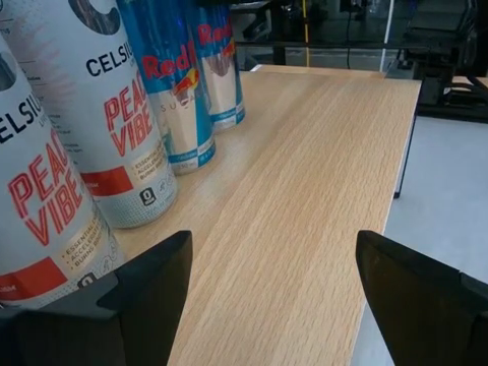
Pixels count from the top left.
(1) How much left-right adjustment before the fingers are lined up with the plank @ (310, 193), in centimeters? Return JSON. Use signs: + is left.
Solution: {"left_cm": -3}
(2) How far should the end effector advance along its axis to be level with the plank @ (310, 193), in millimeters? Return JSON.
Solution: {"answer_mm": 97}
